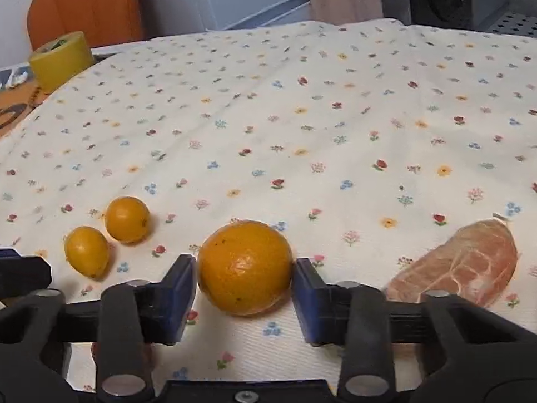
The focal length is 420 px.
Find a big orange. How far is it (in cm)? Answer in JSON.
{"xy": [245, 262], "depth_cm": 13.7}
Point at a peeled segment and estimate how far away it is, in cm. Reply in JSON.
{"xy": [473, 265], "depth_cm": 13.5}
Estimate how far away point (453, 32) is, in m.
0.34
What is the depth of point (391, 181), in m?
0.21
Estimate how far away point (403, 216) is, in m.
0.19
